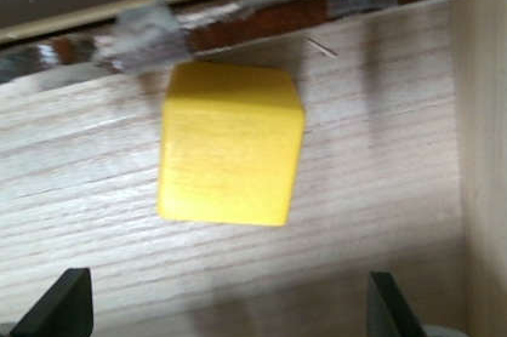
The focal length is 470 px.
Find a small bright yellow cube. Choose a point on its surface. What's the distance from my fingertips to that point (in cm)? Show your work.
Where the fingertips would meet: at (234, 283), depth ≈ 16.4 cm
Small bright yellow cube: at (233, 119), depth ≈ 16.5 cm
Forward = object depth - fingertip depth = 16.5 - 16.4 = 0.1 cm
Right of the fingertips ≈ 0.0 cm
Down from the fingertips ≈ -5.7 cm
Straight-line distance = √(forward² + right² + down²) = √(0.1² + 0.0² + (-5.7)²) = 5.7 cm
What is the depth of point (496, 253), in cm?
22.1
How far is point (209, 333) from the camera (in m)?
0.267
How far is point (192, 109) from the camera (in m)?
0.162
